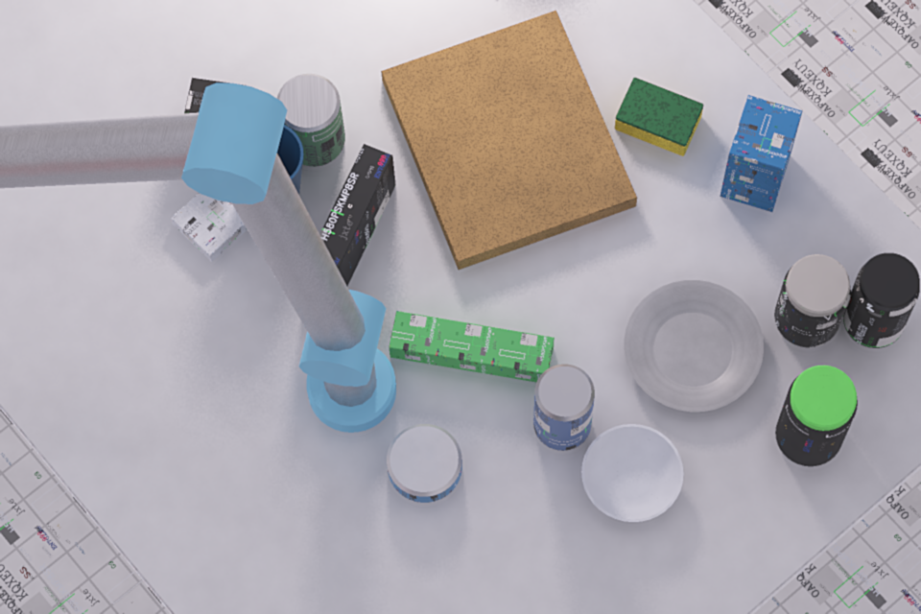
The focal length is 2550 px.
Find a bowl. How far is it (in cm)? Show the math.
Pixel: (632, 473)
Edge pixels: (581, 472), (682, 472)
Apparent size = 682 - 581 = 101 px
Physical size ~ 11.3 cm
Depth = focal length * physical size / apparent size = 2550 * 11.3 / 101 = 285.3 cm
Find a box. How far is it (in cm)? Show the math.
Pixel: (209, 224)
Edge pixels: (189, 200), (230, 244)
Apparent size = sqrt((230 - 189)**2 + (244 - 200)**2) = 60 px
Physical size ~ 7.3 cm
Depth = focal length * physical size / apparent size = 2550 * 7.3 / 60 = 310.2 cm
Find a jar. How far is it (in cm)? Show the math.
Pixel: (816, 415)
Edge pixels: (785, 401), (847, 429)
Apparent size = sqrt((847 - 785)**2 + (429 - 401)**2) = 68 px
Physical size ~ 7.3 cm
Depth = focal length * physical size / apparent size = 2550 * 7.3 / 68 = 273.8 cm
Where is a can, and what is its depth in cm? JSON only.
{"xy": [315, 117], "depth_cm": 291.9}
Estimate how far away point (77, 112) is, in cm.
304.6
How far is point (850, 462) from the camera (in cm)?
288.5
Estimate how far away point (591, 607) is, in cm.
283.4
